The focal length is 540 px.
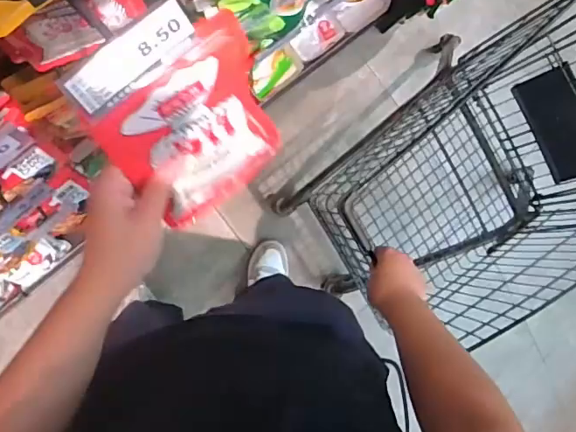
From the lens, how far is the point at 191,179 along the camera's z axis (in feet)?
1.537

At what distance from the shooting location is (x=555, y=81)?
0.942 metres

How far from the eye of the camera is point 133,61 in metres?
0.351

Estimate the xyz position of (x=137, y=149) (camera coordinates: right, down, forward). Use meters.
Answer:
(-0.116, -0.052, 0.405)

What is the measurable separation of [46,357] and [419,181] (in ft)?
2.864

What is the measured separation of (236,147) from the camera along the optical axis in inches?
18.33

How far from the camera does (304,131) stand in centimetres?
148.0

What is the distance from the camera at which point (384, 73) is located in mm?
1574

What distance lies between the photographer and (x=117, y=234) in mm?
412

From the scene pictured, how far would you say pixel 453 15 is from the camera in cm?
155.8

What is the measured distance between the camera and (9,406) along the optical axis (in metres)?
0.359

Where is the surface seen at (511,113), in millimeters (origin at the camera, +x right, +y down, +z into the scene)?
(499, -219, 1089)

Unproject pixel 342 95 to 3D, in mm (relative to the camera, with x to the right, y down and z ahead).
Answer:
(166, -338, 1505)
